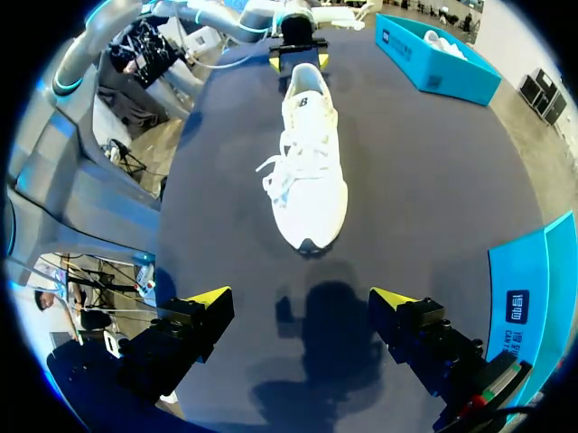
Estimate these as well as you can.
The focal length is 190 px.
<question>Could you figure out which of pixel (239, 319) and pixel (235, 214) is farther away?</question>
<answer>pixel (235, 214)</answer>
<question>How much distance separates the camera from pixel (254, 212), in inches?</question>
<answer>11.8</answer>
<question>What's the length of the vector from pixel (235, 214) to pixel (350, 158), in inches?</question>
<answer>8.5</answer>
<question>Distance from camera to pixel (350, 158) minus distance to pixel (314, 217): what is it, in inches?</question>
<answer>3.2</answer>
<question>How far away from the viewer does pixel (160, 100) sit, in inches?</question>
<answer>39.0</answer>
